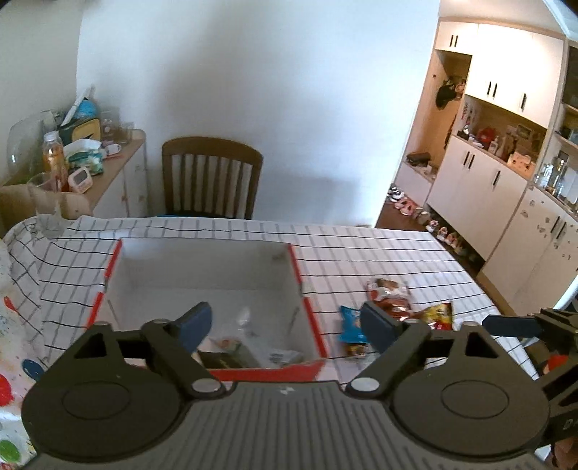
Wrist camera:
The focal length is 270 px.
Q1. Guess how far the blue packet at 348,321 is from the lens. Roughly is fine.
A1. 0.41 meters.

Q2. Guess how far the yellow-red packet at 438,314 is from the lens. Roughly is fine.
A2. 0.40 meters.

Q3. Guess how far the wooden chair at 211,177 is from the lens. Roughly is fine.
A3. 1.14 meters.

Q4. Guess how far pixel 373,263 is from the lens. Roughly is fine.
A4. 0.60 meters.

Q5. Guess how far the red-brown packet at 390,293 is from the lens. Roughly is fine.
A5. 0.48 meters.

